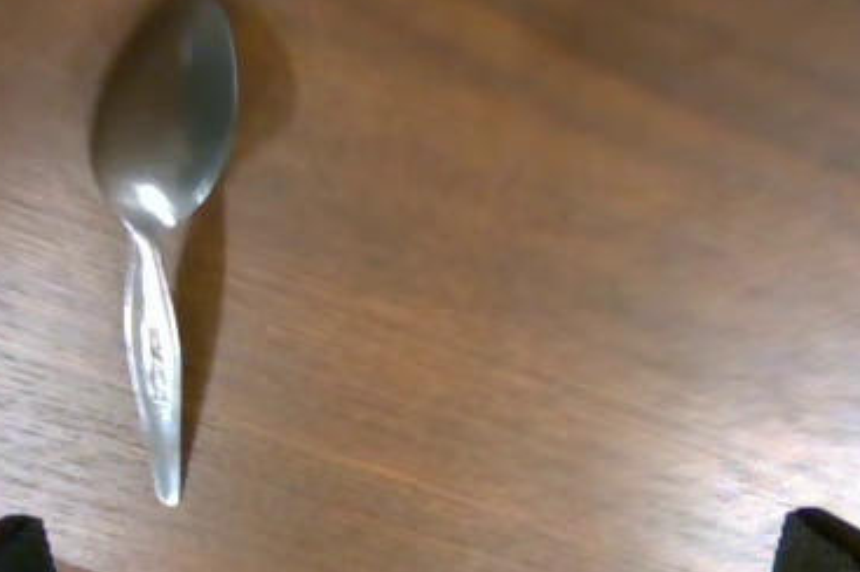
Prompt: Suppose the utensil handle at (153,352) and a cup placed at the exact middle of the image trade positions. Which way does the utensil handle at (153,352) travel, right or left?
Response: Right

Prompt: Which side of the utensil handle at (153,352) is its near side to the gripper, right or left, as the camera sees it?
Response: Right

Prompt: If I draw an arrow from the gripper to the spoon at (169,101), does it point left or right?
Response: Left

